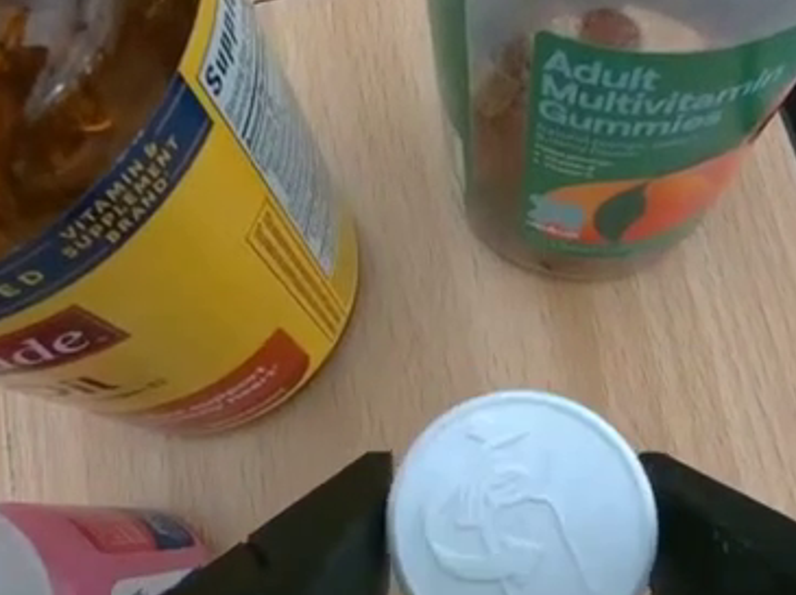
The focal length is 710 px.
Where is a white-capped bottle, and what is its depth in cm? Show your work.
Pixel: (522, 521)
Edges: (387, 525), (657, 525)
Size in the image = 657 − 387 = 270 px
Physical size ≈ 3.3 cm
Distance from the camera = focal length × physical size / size in the image = 710 × 3.3 / 270 = 8.7 cm
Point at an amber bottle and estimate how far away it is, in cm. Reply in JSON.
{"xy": [27, 179], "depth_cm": 6.7}
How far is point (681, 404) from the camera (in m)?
0.15
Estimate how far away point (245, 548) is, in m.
0.07
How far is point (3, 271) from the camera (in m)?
0.07
